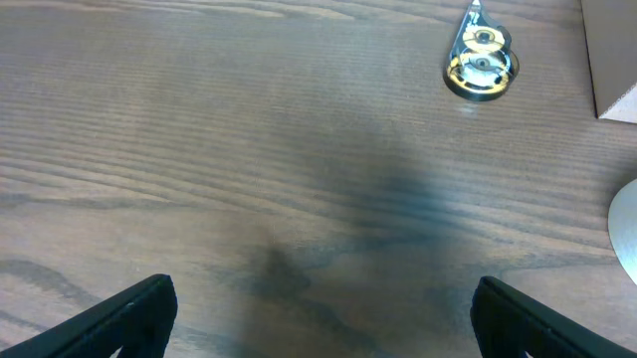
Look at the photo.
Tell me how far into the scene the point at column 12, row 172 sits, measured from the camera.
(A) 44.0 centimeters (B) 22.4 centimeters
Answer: B
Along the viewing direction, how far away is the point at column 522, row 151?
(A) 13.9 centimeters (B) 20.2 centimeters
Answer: B
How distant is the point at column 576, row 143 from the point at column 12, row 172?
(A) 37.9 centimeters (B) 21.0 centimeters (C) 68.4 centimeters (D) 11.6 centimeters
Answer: A
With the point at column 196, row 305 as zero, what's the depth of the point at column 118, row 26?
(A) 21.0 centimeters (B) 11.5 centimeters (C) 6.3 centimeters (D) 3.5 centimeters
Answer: B
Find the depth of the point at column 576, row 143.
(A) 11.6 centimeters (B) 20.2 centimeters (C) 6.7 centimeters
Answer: B
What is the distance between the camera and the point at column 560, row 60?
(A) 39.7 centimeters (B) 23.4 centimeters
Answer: B
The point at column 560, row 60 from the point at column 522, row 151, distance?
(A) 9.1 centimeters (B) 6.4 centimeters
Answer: A
